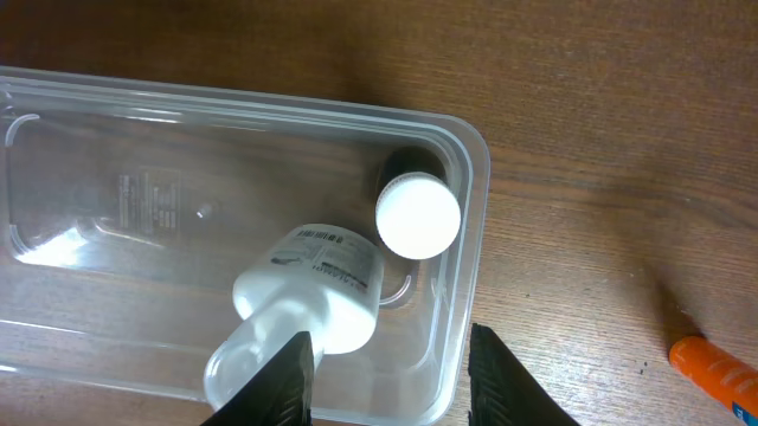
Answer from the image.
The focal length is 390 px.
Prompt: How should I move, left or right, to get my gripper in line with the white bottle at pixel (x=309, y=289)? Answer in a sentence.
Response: I'm going with left.

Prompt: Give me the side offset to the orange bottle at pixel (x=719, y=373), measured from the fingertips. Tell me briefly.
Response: Maybe 7.7 inches to the right.

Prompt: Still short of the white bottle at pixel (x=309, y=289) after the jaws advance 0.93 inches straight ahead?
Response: Yes.

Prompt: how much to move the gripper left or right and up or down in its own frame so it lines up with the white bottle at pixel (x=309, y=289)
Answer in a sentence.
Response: Shift 1.0 inches to the left and 0.8 inches down.

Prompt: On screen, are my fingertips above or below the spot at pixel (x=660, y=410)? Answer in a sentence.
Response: The fingertips appear above the spot at pixel (x=660, y=410) in the photo.

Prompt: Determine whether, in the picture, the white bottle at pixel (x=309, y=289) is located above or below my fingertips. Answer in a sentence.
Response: The white bottle at pixel (x=309, y=289) appears above the fingertips in the picture.

